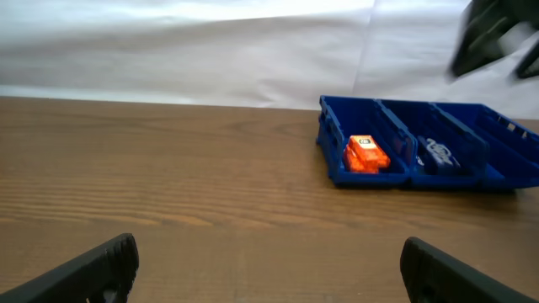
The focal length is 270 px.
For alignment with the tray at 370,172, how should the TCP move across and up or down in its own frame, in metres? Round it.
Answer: Move the gripper 0.13 m to the right and 0.12 m down.
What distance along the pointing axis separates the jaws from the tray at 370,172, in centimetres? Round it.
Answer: It's 27 cm.
